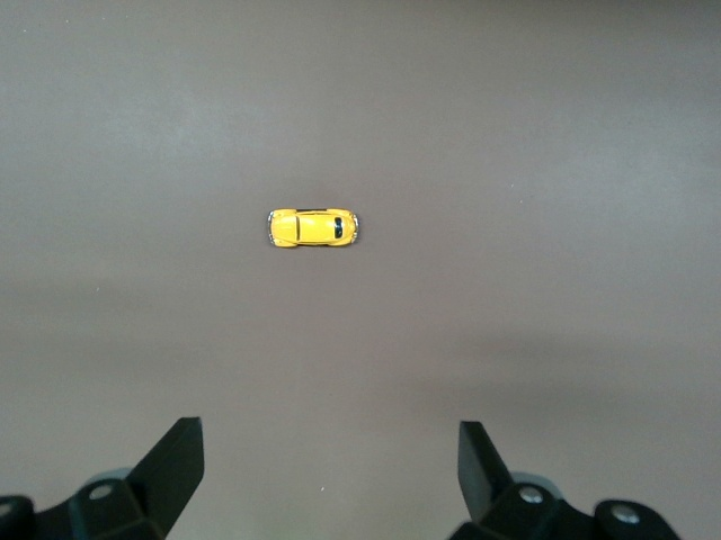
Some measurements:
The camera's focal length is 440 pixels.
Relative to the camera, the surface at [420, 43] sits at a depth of 531 mm.
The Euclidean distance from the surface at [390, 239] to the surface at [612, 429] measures 401 mm.
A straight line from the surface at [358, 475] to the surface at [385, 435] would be 70 mm long.
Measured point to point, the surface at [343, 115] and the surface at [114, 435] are 538 mm apart.
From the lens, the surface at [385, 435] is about 597 mm away.
